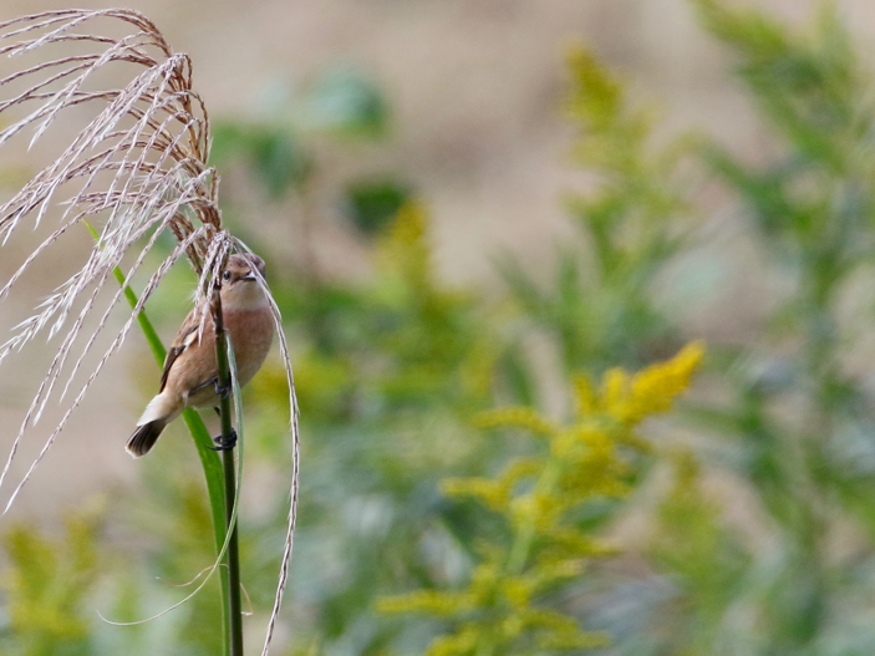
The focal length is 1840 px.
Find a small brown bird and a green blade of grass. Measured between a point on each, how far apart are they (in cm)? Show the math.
Small brown bird: pixel (201, 349), depth ≈ 98.2 cm
Green blade of grass: pixel (191, 423), depth ≈ 92.7 cm
Gap across the image ≈ 3.7 cm
Depth gap = 98.2 - 92.7 = 5.5 cm
Distance = √(gap across the image² + depth gap²) = √(3.7² + 5.5²) = 6.6 cm
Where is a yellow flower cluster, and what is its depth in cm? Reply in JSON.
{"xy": [545, 524], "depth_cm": 128.6}
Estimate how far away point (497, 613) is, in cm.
132.1
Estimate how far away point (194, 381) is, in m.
1.04
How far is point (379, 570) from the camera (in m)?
1.64
